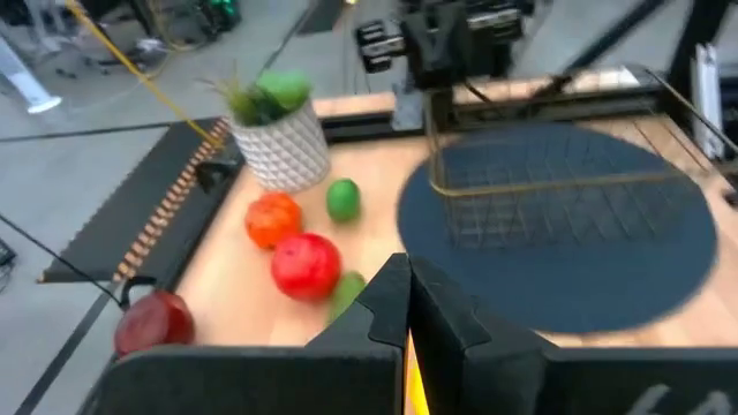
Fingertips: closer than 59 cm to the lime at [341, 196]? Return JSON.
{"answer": true}
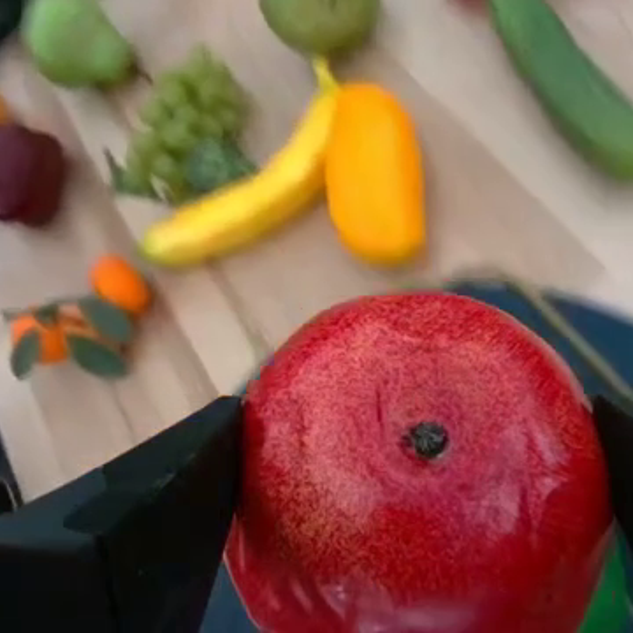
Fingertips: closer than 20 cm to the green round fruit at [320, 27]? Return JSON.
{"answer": false}
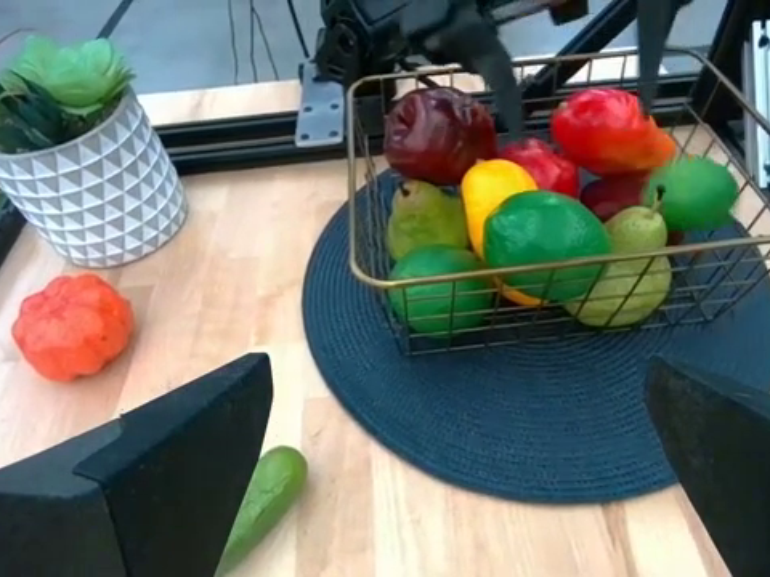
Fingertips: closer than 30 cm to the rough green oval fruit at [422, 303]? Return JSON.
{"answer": true}
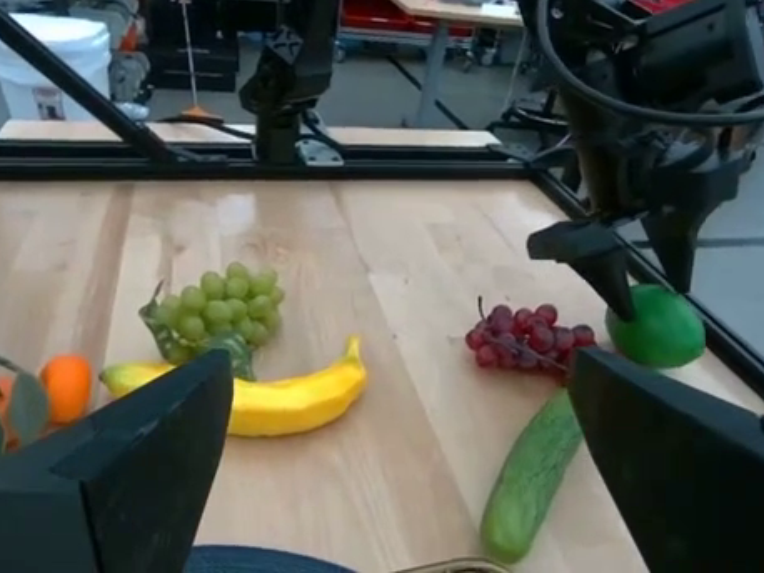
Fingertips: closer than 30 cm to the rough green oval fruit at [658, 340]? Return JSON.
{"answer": false}
